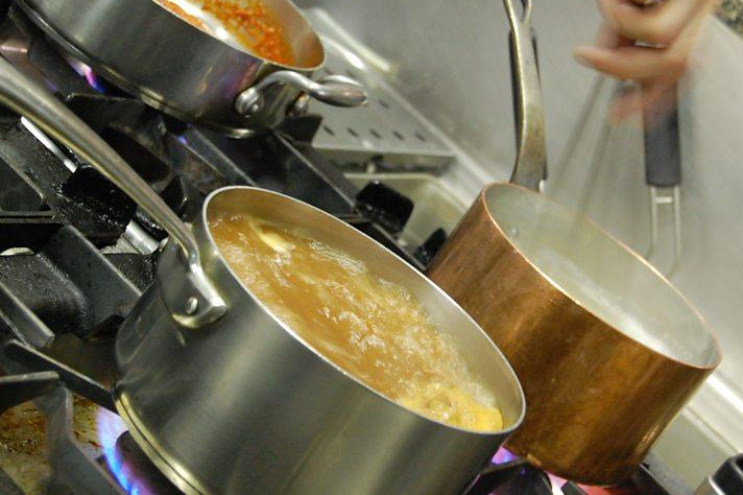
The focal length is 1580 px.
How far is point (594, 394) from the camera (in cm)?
92.5
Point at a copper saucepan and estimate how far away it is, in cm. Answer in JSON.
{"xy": [570, 309], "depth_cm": 91.1}
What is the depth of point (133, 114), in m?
1.063
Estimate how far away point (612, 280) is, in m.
1.103
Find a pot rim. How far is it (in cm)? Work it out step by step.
Position in the image: (317, 354)
Edges: (201, 207), (524, 414)
Size in pixels = sqrt((524 - 201)^2 + (414 - 207)^2) = 384 px
Real size: about 18.3 cm
Depth = focal length * real size / size in pixels = 1580 * 18.3 / 384 = 75.3 cm
